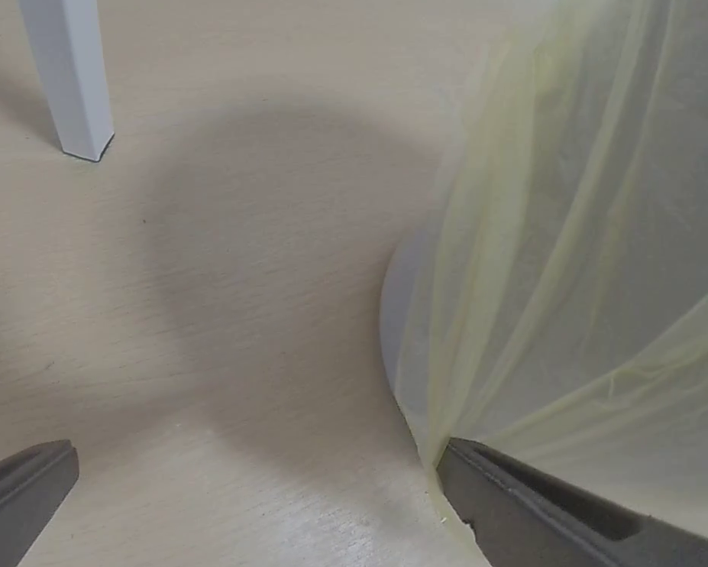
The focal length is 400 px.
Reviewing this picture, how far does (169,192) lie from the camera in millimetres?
206

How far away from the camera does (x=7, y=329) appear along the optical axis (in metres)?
0.14

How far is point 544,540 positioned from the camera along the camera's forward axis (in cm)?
6.3

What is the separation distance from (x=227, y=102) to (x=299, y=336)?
0.553 feet

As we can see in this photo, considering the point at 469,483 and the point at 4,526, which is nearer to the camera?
the point at 4,526

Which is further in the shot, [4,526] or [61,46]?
[61,46]

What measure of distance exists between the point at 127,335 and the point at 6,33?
26.7cm

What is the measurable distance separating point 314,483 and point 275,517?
0.03 metres

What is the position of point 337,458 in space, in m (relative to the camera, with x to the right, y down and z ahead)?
(-0.006, 0.089, 0.196)

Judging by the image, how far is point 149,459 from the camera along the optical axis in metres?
0.16

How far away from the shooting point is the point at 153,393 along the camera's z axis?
16.8 centimetres

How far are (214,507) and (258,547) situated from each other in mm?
29

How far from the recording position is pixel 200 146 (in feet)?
0.74

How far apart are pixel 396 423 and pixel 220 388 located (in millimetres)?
98

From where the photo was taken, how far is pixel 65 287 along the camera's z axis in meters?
0.16

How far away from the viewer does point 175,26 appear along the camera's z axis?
256mm

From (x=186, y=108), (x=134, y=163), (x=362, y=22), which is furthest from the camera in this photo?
(x=362, y=22)

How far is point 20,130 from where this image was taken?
176 mm

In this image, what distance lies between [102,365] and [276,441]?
9.2cm

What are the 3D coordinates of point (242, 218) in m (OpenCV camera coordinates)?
(-0.064, -0.037, 0.220)

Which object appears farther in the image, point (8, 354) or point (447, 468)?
point (8, 354)

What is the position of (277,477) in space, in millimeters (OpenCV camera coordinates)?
(-33, 94, 180)

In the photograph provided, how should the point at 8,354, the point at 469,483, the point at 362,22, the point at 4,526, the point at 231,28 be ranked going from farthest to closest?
the point at 362,22 > the point at 231,28 > the point at 8,354 > the point at 469,483 > the point at 4,526
